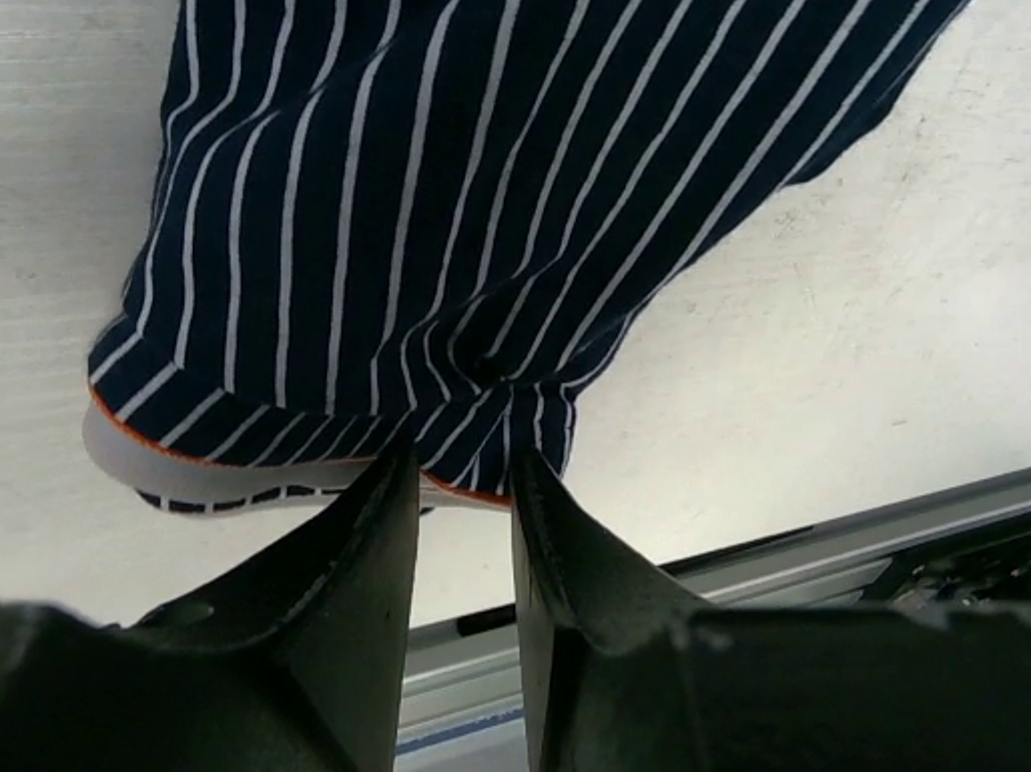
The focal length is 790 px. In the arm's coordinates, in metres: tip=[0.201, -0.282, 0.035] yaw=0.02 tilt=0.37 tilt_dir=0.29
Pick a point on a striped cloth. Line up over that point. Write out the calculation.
Striped cloth: pixel (468, 107)
Spot straight below the gripper: (463, 451)
Offset right in the picture: about 0.002 m
Offset up in the picture: about 0.070 m
Picture right, in the arm's axes = (cos(yaw), sin(yaw)) = (cos(0.02), sin(0.02)) = (1.000, 0.020)
Picture up, in the arm's axes = (-sin(yaw), cos(yaw)) = (-0.020, 1.000)
Move = offset right * picture right + offset up * picture up = 0.002 * (1.000, 0.020) + 0.070 * (-0.020, 1.000) = (0.001, 0.070) m
Target = tip + move = (0.201, -0.282) + (0.001, 0.070) = (0.202, -0.212) m
Distance to move = sqrt(0.001^2 + 0.070^2) = 0.070 m
Lined up to begin with (within 0.02 m)? 0.070 >= 0.02, so no
